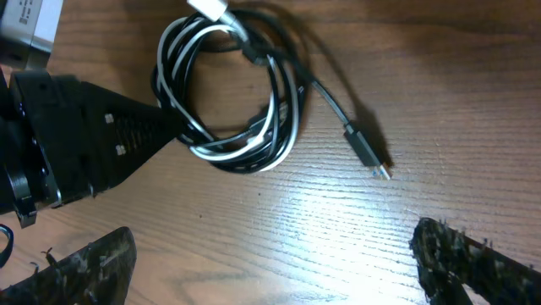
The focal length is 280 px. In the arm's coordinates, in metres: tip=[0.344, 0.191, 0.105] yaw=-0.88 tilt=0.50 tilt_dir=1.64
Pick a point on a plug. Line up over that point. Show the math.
Plug: at (353, 135)
Spot straight below the gripper: (332, 178)
Gap right in the picture ~ 0.015 m
Gap up in the picture ~ 0.032 m
Picture right, in the arm's axes = (cos(yaw), sin(yaw)) = (cos(-0.88), sin(-0.88)) = (0.637, -0.771)
Picture up, in the arm's axes = (-sin(yaw), cos(yaw)) = (0.771, 0.637)
Move = gap right * picture right + gap up * picture up = 0.015 * (0.637, -0.771) + 0.032 * (0.771, 0.637) = (0.034, 0.009) m
Target = tip + move = (0.344, 0.191) + (0.034, 0.009) = (0.378, 0.200) m
Distance to move = sqrt(0.034**2 + 0.009**2) = 0.035 m
Lined up to begin with (within 0.02 m)? 0.035 >= 0.02, so no
